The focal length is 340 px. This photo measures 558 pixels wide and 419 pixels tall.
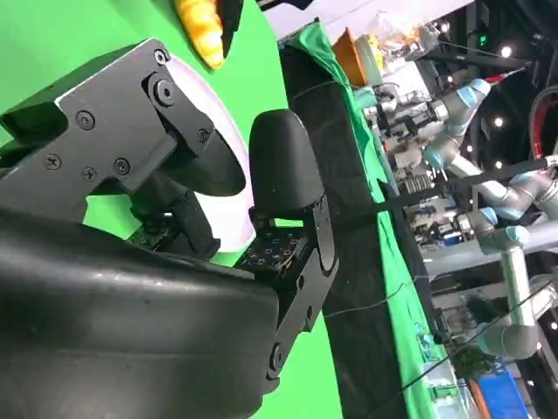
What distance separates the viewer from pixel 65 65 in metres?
0.240

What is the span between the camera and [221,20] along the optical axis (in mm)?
409

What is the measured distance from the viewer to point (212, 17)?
0.401 m

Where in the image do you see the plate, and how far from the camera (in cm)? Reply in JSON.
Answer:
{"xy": [229, 223], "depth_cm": 34.2}

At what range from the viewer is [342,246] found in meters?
1.016

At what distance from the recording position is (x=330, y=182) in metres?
1.119

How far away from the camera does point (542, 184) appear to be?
132.8cm

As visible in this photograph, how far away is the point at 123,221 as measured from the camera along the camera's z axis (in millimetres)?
244
